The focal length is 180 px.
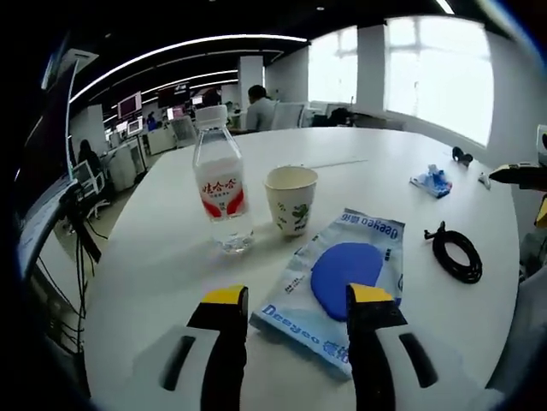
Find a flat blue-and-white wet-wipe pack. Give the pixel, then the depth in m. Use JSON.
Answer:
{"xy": [299, 314], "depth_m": 0.150}

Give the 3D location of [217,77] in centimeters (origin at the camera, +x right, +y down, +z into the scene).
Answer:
(-234.9, -425.7, 424.9)

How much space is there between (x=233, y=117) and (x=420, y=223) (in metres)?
3.18

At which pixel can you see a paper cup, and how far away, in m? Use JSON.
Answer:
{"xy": [291, 199], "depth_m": 0.209}

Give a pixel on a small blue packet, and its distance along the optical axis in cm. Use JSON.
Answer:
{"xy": [432, 181], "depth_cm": 34.7}

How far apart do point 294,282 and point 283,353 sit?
0.08m

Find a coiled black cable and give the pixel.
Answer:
[455, 254]

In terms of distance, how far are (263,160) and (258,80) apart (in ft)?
18.43

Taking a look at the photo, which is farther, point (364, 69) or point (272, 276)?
point (364, 69)

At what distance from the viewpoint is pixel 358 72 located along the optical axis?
235.8 centimetres

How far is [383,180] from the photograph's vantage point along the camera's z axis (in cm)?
41.2

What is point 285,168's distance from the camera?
25.1cm

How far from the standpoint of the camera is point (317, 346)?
0.390ft

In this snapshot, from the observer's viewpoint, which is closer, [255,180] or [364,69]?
[255,180]

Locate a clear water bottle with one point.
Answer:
(220,188)

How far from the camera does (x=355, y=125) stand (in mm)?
2628

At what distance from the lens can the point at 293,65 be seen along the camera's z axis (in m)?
3.96

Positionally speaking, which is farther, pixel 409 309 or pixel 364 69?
pixel 364 69

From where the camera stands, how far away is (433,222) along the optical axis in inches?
10.67

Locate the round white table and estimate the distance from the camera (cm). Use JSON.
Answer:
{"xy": [171, 257], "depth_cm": 21.5}

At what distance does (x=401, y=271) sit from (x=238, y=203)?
20.4 cm

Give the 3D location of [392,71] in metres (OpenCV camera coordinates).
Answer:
(1.561, -2.145, 1.822)

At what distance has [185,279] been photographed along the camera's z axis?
0.19 m
